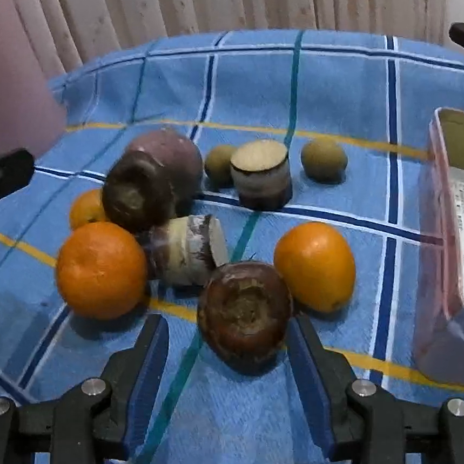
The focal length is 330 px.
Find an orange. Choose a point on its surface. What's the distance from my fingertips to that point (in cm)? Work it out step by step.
Where the fingertips would meet: pixel (227, 329), depth ≈ 12.9 cm
Orange: pixel (313, 256), depth ≈ 13.0 cm
Ahead = object depth - fingertip depth = 13.0 - 12.9 = 0.1 cm
Right of the fingertips ≈ 3.4 cm
Down from the fingertips ≈ -2.9 cm
Straight-line distance = √(ahead² + right² + down²) = √(0.1² + 3.4² + (-2.9)²) = 4.5 cm
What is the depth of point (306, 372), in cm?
9.1
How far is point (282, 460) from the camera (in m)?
0.100
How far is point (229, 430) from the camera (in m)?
0.112
